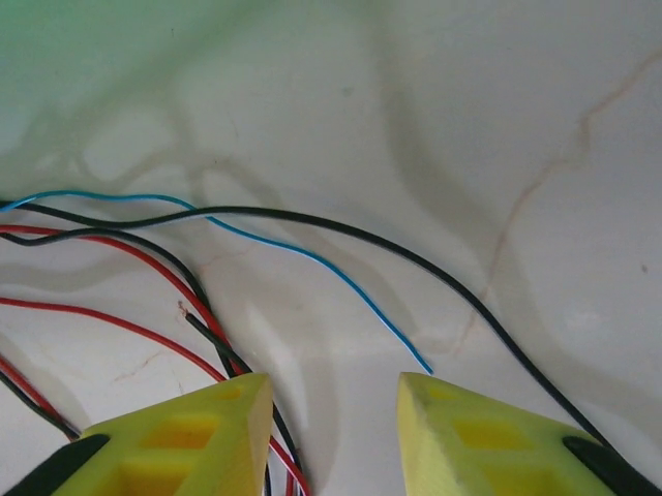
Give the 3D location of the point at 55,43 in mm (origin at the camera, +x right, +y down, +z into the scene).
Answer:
(-101, -76, 149)

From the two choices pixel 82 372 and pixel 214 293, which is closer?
pixel 214 293

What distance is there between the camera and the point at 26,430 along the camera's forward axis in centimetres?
22.4

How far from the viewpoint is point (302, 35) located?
12.7 centimetres

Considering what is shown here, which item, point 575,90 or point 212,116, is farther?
point 212,116

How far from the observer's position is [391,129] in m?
0.129

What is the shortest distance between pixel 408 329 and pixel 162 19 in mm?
137

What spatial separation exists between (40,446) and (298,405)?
0.164m

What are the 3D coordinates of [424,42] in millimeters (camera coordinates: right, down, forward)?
(28, -61, 119)

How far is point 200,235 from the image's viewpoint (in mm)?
158

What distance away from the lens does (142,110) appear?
0.149 m

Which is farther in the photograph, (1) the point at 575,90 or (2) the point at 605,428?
(2) the point at 605,428

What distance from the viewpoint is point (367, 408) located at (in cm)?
16.3

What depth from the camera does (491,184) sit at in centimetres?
12.6

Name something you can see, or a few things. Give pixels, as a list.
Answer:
- blue wire [313,257]

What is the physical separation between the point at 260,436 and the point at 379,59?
0.356 feet

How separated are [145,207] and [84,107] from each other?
1.71 inches

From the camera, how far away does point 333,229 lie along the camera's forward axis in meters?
0.142
